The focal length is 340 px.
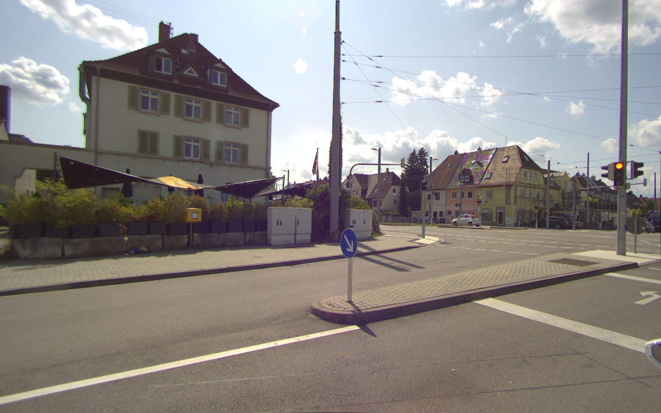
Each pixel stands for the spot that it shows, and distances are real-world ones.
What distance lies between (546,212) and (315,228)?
2106 inches

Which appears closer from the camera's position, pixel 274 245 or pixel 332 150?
pixel 274 245

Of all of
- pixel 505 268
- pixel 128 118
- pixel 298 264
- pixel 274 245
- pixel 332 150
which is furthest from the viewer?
pixel 128 118

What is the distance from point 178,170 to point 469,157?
51249 millimetres

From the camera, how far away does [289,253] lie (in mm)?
10794

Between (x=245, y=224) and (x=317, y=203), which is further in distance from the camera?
(x=317, y=203)

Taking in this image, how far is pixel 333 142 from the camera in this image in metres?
15.7

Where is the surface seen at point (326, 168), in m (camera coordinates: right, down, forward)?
(-0.35, -2.13, 18.66)

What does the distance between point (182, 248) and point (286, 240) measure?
13.6ft

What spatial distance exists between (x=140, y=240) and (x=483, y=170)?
5609cm

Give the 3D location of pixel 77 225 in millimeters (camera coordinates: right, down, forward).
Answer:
(-7610, 481, 10096)

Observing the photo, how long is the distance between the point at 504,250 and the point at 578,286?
5929 mm

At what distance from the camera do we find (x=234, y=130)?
93.1 feet

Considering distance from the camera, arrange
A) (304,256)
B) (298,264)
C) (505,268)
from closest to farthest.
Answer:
1. (505,268)
2. (298,264)
3. (304,256)

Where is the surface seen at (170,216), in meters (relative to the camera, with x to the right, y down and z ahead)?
(-5.58, 0.25, 11.65)

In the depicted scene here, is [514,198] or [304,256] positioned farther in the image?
[514,198]

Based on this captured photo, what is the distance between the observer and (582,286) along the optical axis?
260 inches

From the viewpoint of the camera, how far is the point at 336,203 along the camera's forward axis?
16171mm

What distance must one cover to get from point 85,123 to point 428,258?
1120 inches

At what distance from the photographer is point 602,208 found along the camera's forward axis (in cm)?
5734

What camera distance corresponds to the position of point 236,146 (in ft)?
94.0

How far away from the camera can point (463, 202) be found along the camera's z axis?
58117 mm

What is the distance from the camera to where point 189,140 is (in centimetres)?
2662
